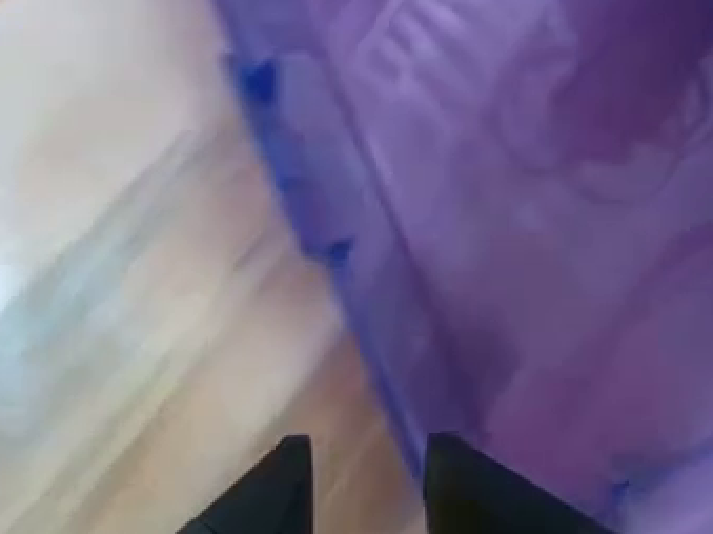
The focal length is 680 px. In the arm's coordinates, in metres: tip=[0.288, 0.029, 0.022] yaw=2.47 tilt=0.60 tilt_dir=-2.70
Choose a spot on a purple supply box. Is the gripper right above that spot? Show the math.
Purple supply box: at (592, 221)
Going straight down, the gripper lands at: (321, 467)
Offset right in the image ≈ 0.063 m
Offset up in the image ≈ 0.057 m
Image right, in the arm's axes = (cos(yaw), sin(yaw)) = (cos(2.47), sin(2.47)) = (-0.783, 0.622)
Image up, in the arm's axes = (-sin(yaw), cos(yaw)) = (-0.622, -0.783)
Move = offset right × image right + offset up × image up = 0.063 × (-0.783, 0.622) + 0.057 × (-0.622, -0.783) = (-0.085, -0.005) m
Goal = tip + move = (0.288, 0.029) + (-0.085, -0.005) = (0.203, 0.024) m
Distance to move = √((-0.085)² + (-0.005)²) = 0.085 m
Lined up (within 0.02 m)? 0.085 ≥ 0.02, so no
